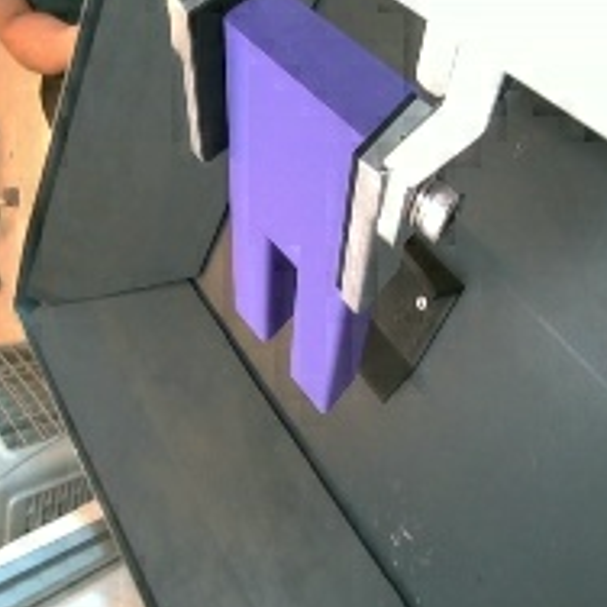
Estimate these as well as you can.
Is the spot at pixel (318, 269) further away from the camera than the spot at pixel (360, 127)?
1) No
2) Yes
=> 2
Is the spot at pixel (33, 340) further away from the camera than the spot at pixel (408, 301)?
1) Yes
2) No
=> 1
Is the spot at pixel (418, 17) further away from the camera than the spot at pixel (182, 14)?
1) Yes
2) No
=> 1
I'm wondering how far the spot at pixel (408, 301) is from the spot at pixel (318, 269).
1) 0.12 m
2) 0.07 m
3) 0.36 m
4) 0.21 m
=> 3
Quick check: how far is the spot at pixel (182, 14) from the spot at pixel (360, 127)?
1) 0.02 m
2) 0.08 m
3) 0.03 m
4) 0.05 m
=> 4
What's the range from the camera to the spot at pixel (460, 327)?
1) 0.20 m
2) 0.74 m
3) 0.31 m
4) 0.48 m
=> 4
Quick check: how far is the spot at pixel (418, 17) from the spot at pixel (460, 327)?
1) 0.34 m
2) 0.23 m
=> 2
